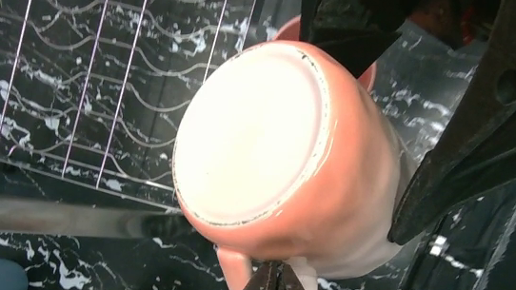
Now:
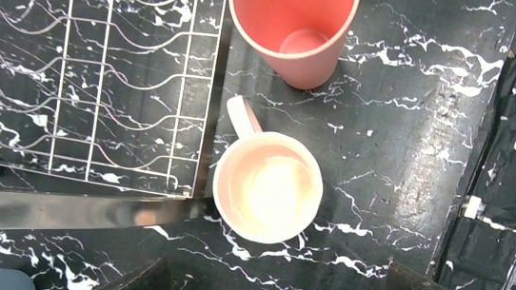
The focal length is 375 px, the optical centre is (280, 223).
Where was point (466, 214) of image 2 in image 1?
[432, 251]
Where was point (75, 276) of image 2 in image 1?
[69, 272]
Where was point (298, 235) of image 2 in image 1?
hidden
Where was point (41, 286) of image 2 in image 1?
[33, 279]
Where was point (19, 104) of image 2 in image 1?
[34, 106]
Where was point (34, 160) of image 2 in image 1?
[41, 160]
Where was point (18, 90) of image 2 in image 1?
[34, 93]
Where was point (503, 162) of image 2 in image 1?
[467, 209]
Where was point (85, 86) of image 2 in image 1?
[99, 97]
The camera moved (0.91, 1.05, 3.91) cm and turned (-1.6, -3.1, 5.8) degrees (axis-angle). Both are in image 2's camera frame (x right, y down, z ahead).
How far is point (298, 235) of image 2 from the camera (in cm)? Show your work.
Match in image 1: hidden, so can't triangulate
Depth ≈ 38.4 cm
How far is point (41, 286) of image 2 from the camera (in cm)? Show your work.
Match in image 1: (33, 279)
Lens distortion: small
With the camera's turn undone = (33, 279) rotated by (1.6, 3.1, -5.8) degrees = (68, 289)
Disparity in x = 68 - 41 = 27 px
Pixels from centre = 68 - 280 = -212 px
Depth = (focal length * move right - pixels from centre * move ahead) / disparity = (375 * 0.91 - (-212) * 3.91) / 27 = (341.25 - (-828.92)) / 27 = 1170.17 / 27 = 43.3 cm
